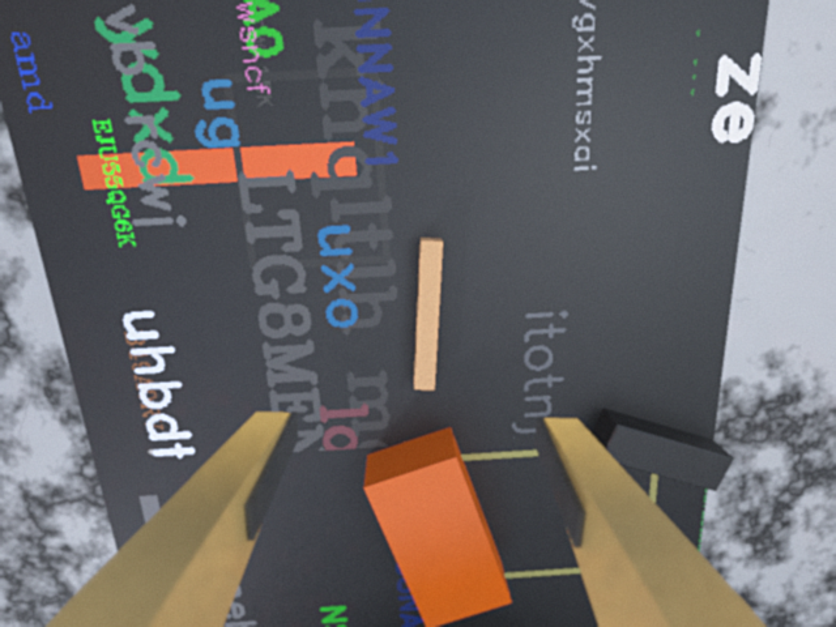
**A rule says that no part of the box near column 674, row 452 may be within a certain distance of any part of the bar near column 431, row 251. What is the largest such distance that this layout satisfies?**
3.6in

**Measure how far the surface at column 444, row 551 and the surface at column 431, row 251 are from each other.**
5.9in

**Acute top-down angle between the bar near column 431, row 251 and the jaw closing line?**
89°

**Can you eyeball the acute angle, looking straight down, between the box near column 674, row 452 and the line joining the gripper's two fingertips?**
17°

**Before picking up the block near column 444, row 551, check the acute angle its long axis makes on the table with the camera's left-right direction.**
70°

